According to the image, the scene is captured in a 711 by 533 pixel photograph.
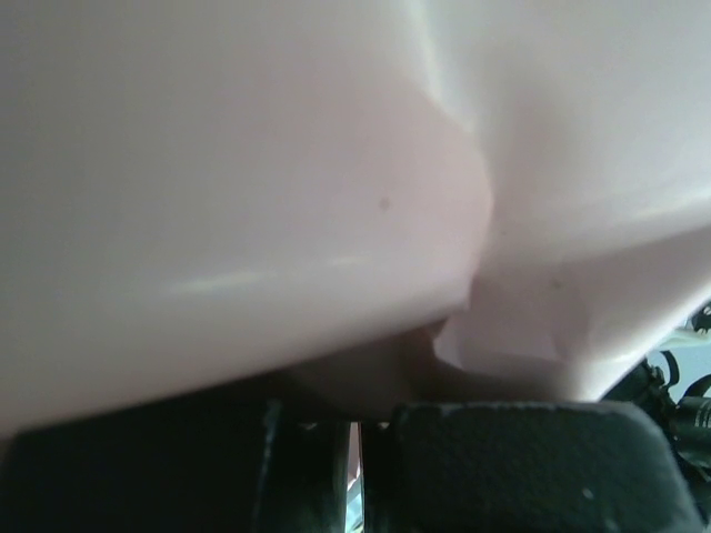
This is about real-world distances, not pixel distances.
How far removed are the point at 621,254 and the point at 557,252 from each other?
0.011 metres

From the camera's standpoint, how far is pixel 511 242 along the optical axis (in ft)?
0.236

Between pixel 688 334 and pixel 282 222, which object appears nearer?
pixel 282 222

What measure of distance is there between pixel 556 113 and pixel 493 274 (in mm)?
29

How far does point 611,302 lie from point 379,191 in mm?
44

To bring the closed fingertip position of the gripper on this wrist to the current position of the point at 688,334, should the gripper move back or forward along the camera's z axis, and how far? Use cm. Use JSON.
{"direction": "forward", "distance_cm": 21.0}

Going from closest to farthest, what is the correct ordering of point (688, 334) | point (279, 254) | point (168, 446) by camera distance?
point (168, 446), point (279, 254), point (688, 334)

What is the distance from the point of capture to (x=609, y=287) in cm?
7.3

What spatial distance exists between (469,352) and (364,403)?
0.061ft

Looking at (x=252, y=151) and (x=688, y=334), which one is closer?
(x=252, y=151)

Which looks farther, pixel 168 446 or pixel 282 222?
pixel 282 222

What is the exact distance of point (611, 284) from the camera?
7.3 centimetres

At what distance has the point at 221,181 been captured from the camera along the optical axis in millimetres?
61

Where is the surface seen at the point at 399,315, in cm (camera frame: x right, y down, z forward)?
(0.6, 0.7, 6.8)

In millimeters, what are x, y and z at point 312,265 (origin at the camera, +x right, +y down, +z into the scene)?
(-6, -1, 63)

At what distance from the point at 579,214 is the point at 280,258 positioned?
0.161 feet

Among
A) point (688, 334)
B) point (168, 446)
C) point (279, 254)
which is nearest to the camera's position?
point (168, 446)

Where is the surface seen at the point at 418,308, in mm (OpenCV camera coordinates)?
(9, 5, 69)

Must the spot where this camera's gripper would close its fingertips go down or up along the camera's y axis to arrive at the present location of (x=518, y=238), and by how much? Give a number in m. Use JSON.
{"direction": "up", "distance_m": 0.023}

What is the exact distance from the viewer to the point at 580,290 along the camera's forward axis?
73mm

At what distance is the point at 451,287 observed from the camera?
70 millimetres

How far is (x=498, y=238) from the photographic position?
0.072 m

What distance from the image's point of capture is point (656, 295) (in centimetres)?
7.4

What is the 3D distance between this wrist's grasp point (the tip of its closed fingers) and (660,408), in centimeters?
38.5

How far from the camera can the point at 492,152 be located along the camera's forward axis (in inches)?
2.84

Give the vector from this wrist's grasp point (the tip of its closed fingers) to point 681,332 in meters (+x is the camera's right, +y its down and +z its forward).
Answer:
(0.273, 0.032, 0.212)
